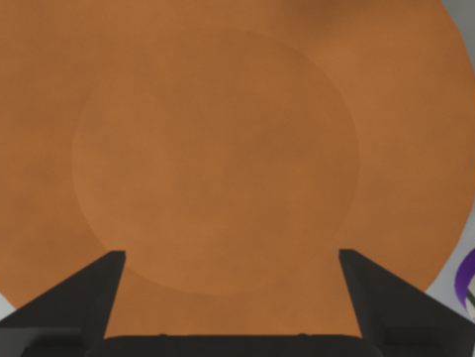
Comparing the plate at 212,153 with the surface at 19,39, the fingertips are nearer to the plate.
